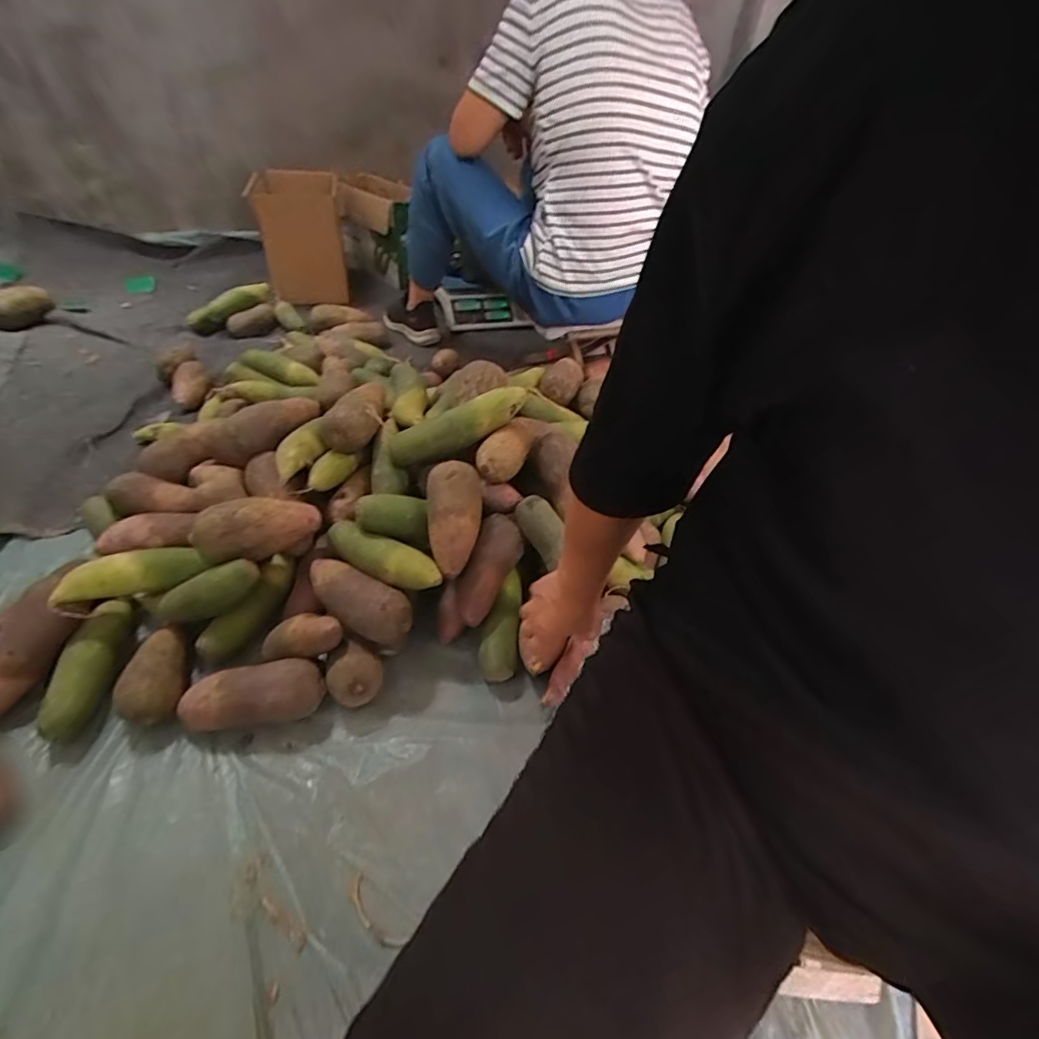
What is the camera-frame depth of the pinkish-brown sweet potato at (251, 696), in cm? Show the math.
Opposite edges: (176, 709), (325, 685)
Real span across the line of sight ≈ 17.9 cm
Span in pixels = √((325 − 176)² + (709 − 685)²) = 151 px
Focal length ≈ 520 px
Depth = focal length × real span / span in pixels = 520 × 17.9 / 151 = 61.6 cm
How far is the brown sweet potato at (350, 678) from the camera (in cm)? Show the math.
Opposite edges: (352, 638), (352, 709)
Real span across the line of sight ≈ 8.8 cm
Span in pixels = 709 − 638 = 71 px
Depth = focal length × real span / span in pixels = 520 × 8.8 / 71 = 64.5 cm
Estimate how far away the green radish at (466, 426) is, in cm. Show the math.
Opposite edges: (390, 458), (527, 396)
Real span across the line of sight ≈ 21.7 cm
Span in pixels = √((527 − 390)² + (458 − 396)²) = 150 px
Depth = focal length × real span / span in pixels = 520 × 21.7 / 150 = 75.2 cm
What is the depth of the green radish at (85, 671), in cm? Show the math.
Opposite edges: (121, 600), (50, 743)
Real span across the line of sight ≈ 19.5 cm
Span in pixels = √((121 − 50)² + (743 − 600)²) = 160 px
Depth = focal length × real span / span in pixels = 520 × 19.5 / 160 = 63.4 cm
